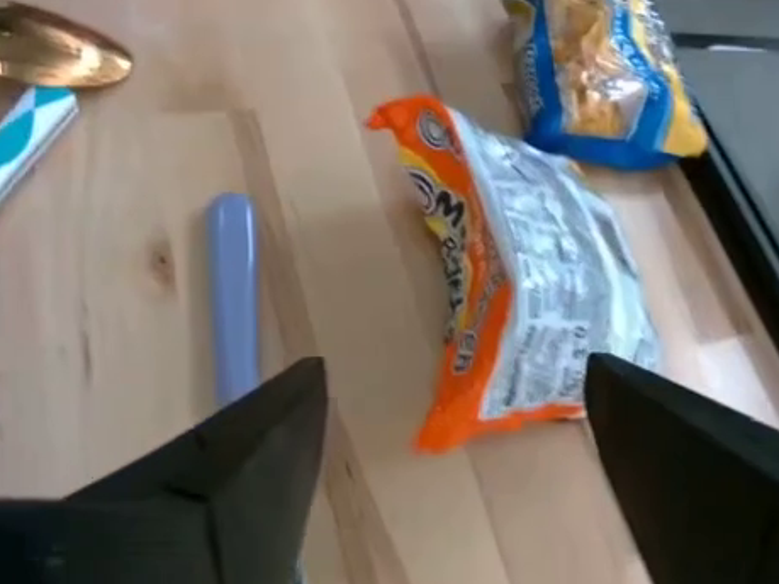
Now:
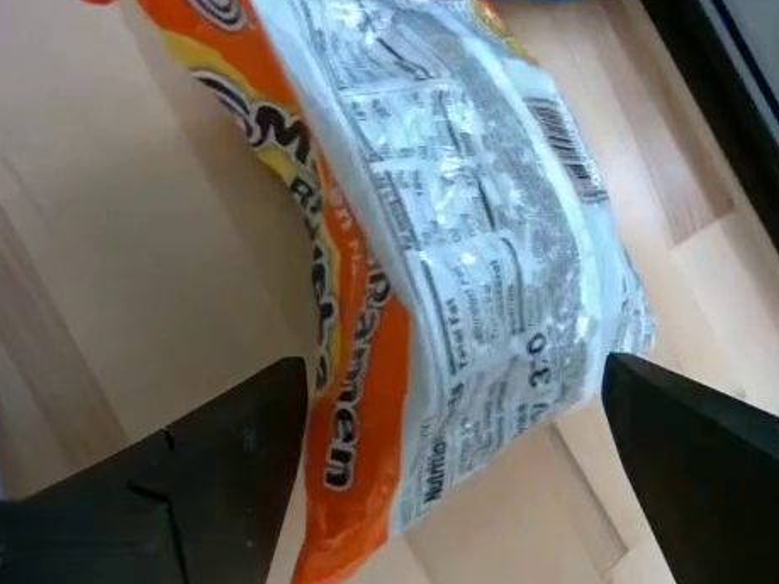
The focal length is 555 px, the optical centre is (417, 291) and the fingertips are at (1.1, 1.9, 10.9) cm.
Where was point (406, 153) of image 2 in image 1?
[521, 213]
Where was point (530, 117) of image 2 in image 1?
[593, 221]
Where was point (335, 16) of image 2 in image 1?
[492, 149]
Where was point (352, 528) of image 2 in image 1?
[462, 400]
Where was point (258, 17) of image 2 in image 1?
[459, 140]
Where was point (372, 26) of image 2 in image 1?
[509, 158]
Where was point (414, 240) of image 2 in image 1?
[521, 249]
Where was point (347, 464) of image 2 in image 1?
[467, 361]
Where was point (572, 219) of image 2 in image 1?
[612, 275]
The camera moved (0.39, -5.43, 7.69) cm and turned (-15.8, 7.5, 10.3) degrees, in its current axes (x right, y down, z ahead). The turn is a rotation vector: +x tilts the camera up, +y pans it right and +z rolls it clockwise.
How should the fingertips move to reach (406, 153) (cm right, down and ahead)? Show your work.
In image 1: (521, 213)
Lens distortion: small
With the camera's turn undone = (521, 213) rotated by (15.8, -7.5, -10.3) degrees = (422, 37)
Shift in y = 37 − 153 = -116 px
Pixels from centre = 37 − 291 = -254 px
Depth = (focal length × move down − pixels from centre × move ahead) / shift = (555 × (-5.43) − (-254) × 7.69) / (-116) = (-3013.65 − (-1953.26)) / (-116) = -1060.39 / (-116) = 9.1 cm
Right of the camera = (x − centre x) × depth / focal length = (406 − 417) × 9.1 / 555 = -0.2 cm
Down from the camera = (y − centre y) × depth / focal length = (153 − 291) × 9.1 / 555 = -2.3 cm
Offset = (right, down, depth) − fingertips = (-0.2, -2.3, 9.1) − (1.1, 1.9, 10.9) = (-1.3, -4.2, -1.8) cm
Between the fingers? no
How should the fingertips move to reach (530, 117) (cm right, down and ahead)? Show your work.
In image 1: (593, 221)
Lens distortion: small
With the camera's turn undone = (593, 221) rotated by (15.8, -7.5, -10.3) degrees = (497, 35)
Shift in y = 35 − 117 = -82 px
Pixels from centre = 35 − 291 = -256 px
Depth = (focal length × move down − pixels from centre × move ahead) / shift = (555 × (-5.43) − (-256) × 7.69) / (-82) = (-3013.65 − (-1968.64)) / (-82) = -1045.01 / (-82) = 12.7 cm
Right of the camera = (x − centre x) × depth / focal length = (530 − 417) × 12.7 / 555 = 2.6 cm
Down from the camera = (y − centre y) × depth / focal length = (117 − 291) × 12.7 / 555 = -4.0 cm
Offset = (right, down, depth) − fingertips = (2.6, -4.0, 12.7) − (1.1, 1.9, 10.9) = (1.5, -5.9, 1.8) cm
Between the fingers? no
